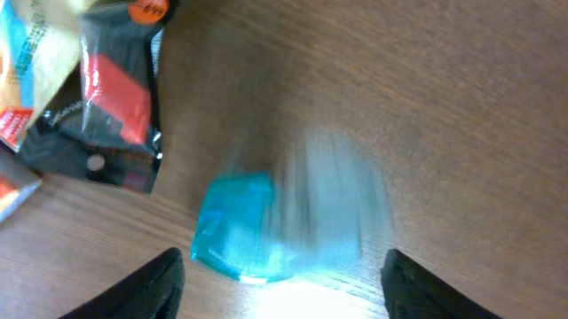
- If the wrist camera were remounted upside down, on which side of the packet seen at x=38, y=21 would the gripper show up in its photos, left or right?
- left
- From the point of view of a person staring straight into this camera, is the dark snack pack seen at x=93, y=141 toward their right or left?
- right
